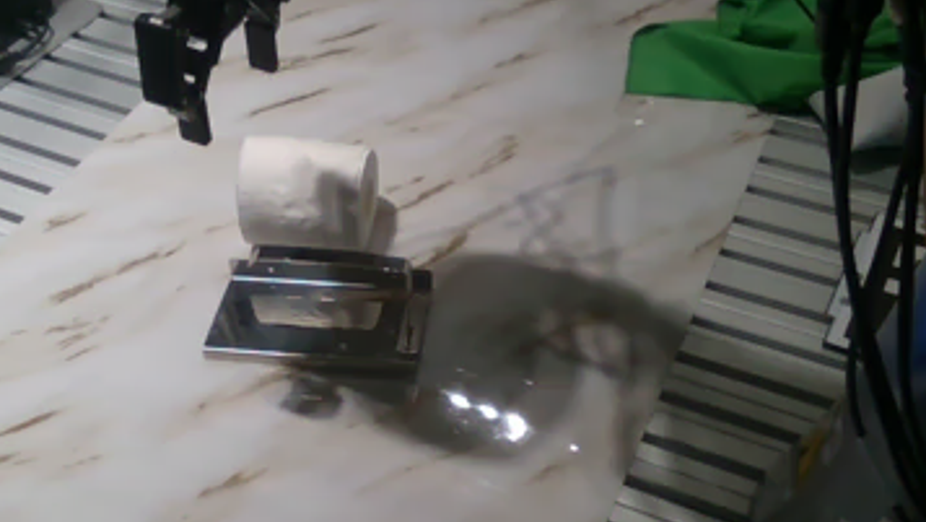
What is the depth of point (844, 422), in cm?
71.3
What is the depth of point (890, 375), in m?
0.69
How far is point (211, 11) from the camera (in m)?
0.76
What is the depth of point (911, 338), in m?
0.69
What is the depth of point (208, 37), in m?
0.76
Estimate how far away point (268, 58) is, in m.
0.86
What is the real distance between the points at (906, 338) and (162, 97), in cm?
47.6
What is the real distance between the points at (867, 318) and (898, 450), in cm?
8.4
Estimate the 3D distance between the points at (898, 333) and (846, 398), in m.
0.05
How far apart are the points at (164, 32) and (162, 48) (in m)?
0.01
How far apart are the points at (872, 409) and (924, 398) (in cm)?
2.9
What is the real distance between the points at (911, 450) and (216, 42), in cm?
48.9
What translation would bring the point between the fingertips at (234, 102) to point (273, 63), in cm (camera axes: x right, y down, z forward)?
2.6, -3.2, 1.8
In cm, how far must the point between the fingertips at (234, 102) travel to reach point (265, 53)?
4.6
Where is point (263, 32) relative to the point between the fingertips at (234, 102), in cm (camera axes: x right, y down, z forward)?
2.0, -5.0, 0.1
